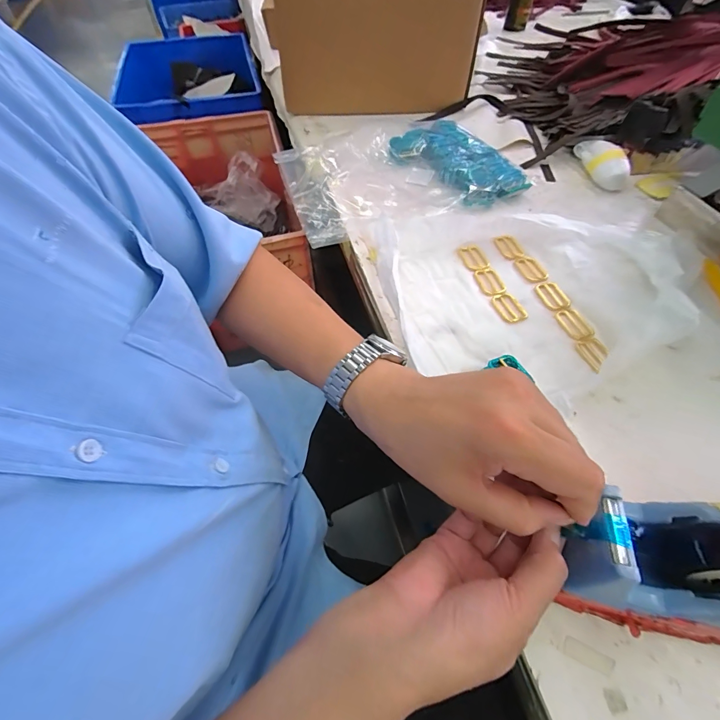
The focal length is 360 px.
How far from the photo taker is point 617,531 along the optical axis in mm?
224

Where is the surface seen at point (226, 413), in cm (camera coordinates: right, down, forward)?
(-10.0, 4.0, 27.2)

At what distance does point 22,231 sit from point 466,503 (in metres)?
0.261

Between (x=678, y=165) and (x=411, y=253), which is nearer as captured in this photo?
(x=411, y=253)

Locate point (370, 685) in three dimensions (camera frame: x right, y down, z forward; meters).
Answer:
(0.005, 0.164, 0.182)

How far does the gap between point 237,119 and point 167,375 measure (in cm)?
175.0

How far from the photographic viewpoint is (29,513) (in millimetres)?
154

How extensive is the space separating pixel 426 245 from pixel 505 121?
461 millimetres

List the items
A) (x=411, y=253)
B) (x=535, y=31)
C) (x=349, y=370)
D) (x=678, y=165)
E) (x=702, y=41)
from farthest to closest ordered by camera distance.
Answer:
1. (x=535, y=31)
2. (x=702, y=41)
3. (x=678, y=165)
4. (x=411, y=253)
5. (x=349, y=370)

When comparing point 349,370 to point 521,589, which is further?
point 349,370

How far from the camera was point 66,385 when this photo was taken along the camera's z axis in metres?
0.167

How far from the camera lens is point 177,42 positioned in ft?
6.844

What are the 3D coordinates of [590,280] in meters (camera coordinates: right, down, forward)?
(0.291, -0.100, 0.458)

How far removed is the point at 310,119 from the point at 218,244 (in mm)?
609

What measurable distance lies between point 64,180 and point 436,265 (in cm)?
40.3

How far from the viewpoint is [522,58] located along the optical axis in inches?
37.40

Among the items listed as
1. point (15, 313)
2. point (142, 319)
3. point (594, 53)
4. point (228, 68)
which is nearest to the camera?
point (15, 313)

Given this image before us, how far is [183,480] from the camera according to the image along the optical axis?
0.221 metres

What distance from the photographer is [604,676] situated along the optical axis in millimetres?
254

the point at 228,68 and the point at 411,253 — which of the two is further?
the point at 228,68

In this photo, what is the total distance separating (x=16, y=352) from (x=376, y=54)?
0.830 metres

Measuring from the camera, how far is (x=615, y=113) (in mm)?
652

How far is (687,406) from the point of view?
1.230 ft
